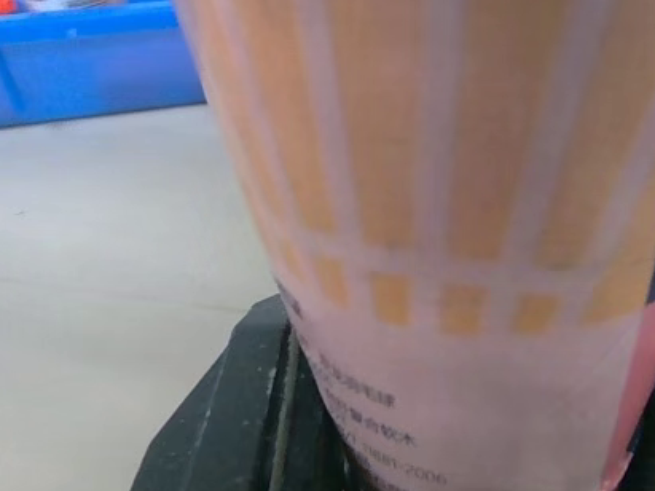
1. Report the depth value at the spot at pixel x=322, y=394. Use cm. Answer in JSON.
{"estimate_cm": 6.3}
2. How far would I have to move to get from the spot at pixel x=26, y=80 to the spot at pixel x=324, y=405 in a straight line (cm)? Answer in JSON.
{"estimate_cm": 33.4}
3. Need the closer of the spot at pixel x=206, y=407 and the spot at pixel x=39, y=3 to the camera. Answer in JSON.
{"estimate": "spot at pixel x=206, y=407"}
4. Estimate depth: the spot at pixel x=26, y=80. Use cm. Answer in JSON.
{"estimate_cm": 34.0}
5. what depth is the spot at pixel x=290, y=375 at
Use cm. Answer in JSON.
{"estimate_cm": 6.6}
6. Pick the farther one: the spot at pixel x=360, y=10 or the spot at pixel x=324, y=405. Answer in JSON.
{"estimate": "spot at pixel x=324, y=405"}
